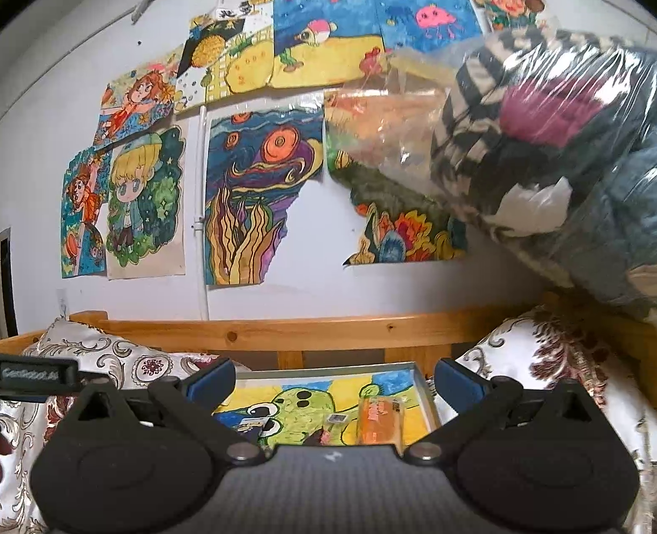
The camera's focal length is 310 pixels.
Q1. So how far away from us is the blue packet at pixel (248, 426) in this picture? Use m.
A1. around 0.41 metres

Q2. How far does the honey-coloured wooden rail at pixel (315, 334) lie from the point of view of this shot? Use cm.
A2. around 53 centimetres

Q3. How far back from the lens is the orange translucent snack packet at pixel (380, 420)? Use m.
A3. around 0.32 metres

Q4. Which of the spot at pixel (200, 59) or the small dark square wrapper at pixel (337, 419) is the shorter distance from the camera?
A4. the small dark square wrapper at pixel (337, 419)

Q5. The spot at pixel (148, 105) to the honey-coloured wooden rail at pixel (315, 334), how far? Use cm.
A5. around 72 centimetres

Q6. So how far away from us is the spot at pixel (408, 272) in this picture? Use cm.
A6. around 57 centimetres

